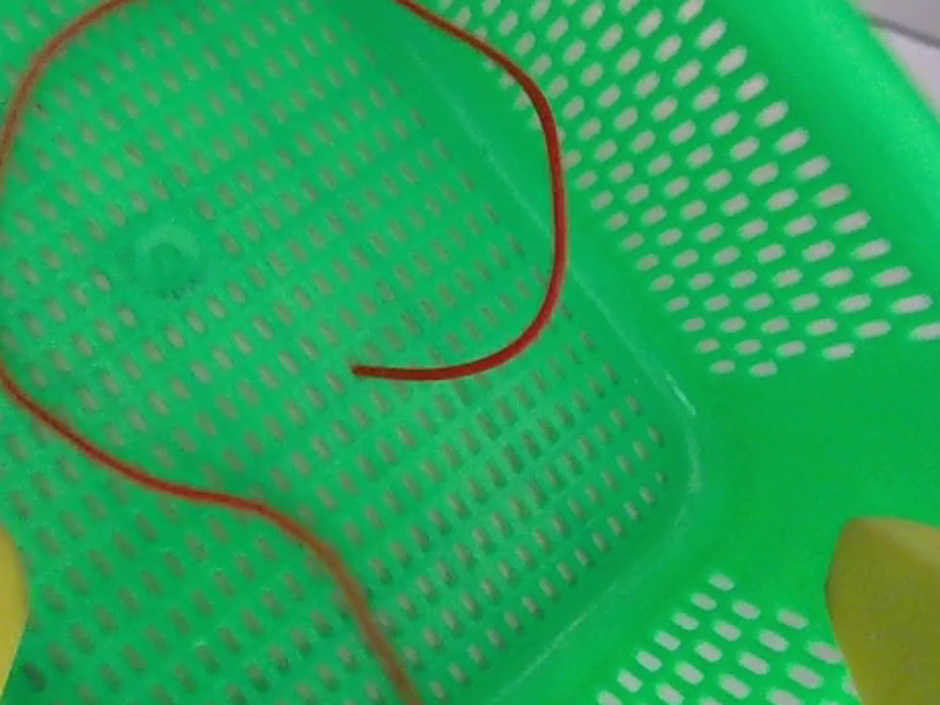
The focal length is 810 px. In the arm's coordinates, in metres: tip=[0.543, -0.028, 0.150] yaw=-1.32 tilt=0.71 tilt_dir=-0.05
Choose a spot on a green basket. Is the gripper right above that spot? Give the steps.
Green basket: pixel (818, 184)
Spot straight below the gripper: (306, 501)
Offset right in the image ≈ 0.100 m
Offset up in the image ≈ 0.067 m
Image right, in the arm's axes = (cos(yaw), sin(yaw)) = (cos(-1.32), sin(-1.32)) = (0.248, -0.969)
Image up, in the arm's axes = (-sin(yaw), cos(yaw)) = (0.969, 0.248)
Move = offset right * image right + offset up * image up = 0.100 * (0.248, -0.969) + 0.067 * (0.969, 0.248) = (0.090, -0.080) m
Target = tip + move = (0.543, -0.028) + (0.090, -0.080) = (0.633, -0.108) m
Distance to move = sqrt(0.090^2 + (-0.080)^2) = 0.120 m
Lined up (within 0.02 m)? 0.120 >= 0.02, so no
